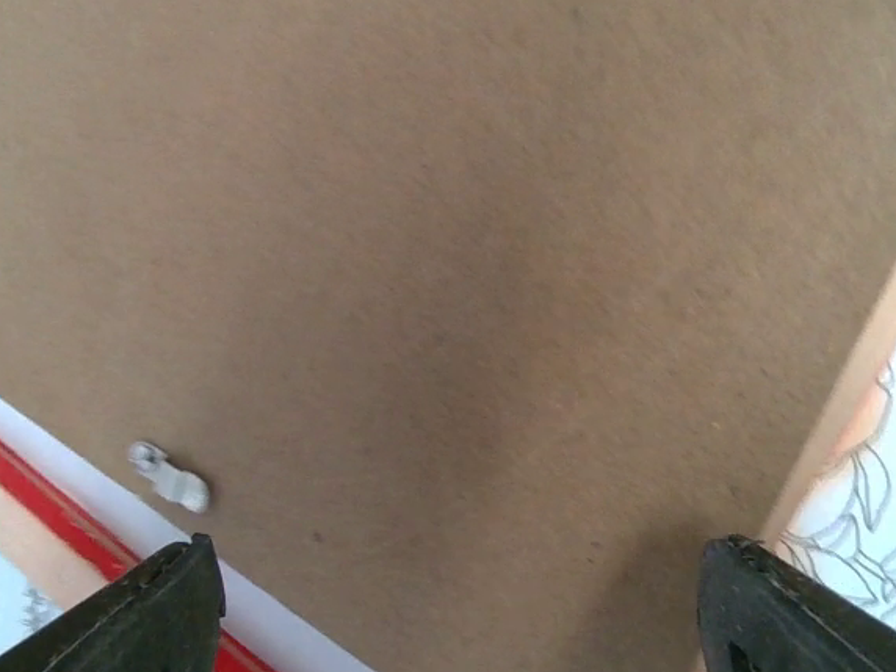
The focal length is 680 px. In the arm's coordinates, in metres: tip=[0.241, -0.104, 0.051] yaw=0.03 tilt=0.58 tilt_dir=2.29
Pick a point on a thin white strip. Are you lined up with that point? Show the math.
Thin white strip: pixel (309, 655)
Going straight down, the gripper lands at: (507, 531)
Gap right in the image ≈ -0.048 m
Gap up in the image ≈ -0.035 m
Image right, in the arm's axes = (cos(yaw), sin(yaw)) = (cos(0.03), sin(0.03)) = (1.000, 0.030)
Image up, in the arm's axes = (-sin(yaw), cos(yaw)) = (-0.030, 1.000)
Move = gap right × image right + gap up × image up = -0.048 × (1.000, 0.030) + (-0.035) × (-0.030, 1.000) = (-0.047, -0.036) m
Goal = tip + move = (0.241, -0.104) + (-0.047, -0.036) = (0.194, -0.140) m
Distance to move = √((-0.047)² + (-0.036)²) = 0.059 m
Lined up (within 0.02 m)? 0.059 ≥ 0.02, so no
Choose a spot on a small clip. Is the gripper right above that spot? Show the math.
Small clip: pixel (171, 478)
Going straight down, the gripper lands at: (507, 531)
Gap right in the image ≈ -0.078 m
Gap up in the image ≈ 0.002 m
Image right, in the arm's axes = (cos(yaw), sin(yaw)) = (cos(0.03), sin(0.03)) = (1.000, 0.030)
Image up, in the arm's axes = (-sin(yaw), cos(yaw)) = (-0.030, 1.000)
Move = gap right × image right + gap up × image up = -0.078 × (1.000, 0.030) + 0.002 × (-0.030, 1.000) = (-0.078, 0.000) m
Goal = tip + move = (0.241, -0.104) + (-0.078, 0.000) = (0.163, -0.104) m
Distance to move = √((-0.078)² + 0.000²) = 0.078 m
Lined up (within 0.02 m)? 0.078 ≥ 0.02, so no
